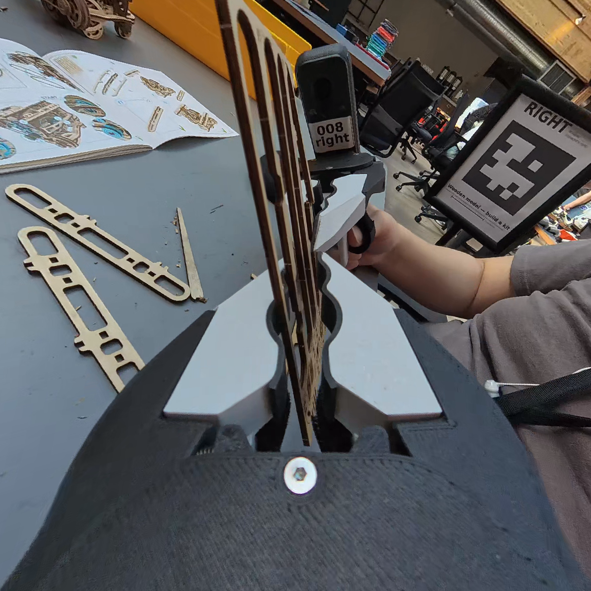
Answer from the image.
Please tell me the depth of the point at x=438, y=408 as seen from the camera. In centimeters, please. I'd say 6.5 centimeters.
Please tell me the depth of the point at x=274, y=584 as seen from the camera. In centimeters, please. I'd say 4.2 centimeters.
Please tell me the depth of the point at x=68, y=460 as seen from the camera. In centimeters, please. I'd say 13.0 centimeters.
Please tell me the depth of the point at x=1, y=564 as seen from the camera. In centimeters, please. I'd say 10.8 centimeters.
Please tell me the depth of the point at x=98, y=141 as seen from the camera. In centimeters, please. I'd say 23.7 centimeters.
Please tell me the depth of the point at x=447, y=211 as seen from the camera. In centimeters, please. I'd say 73.0 centimeters.
